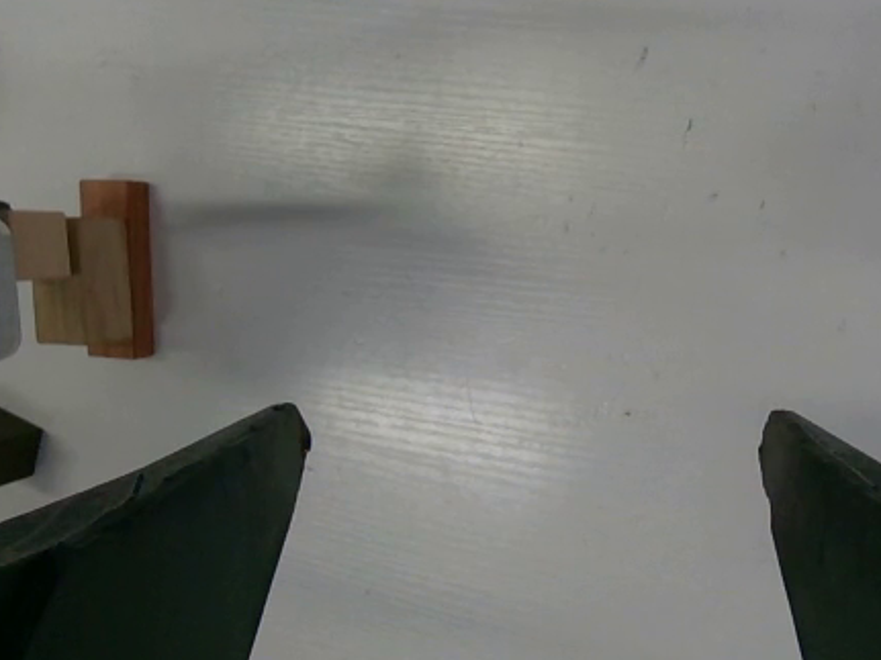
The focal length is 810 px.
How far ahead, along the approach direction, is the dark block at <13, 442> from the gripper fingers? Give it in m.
approx. 0.141 m

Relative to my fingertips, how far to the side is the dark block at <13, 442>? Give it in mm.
left: 288 mm

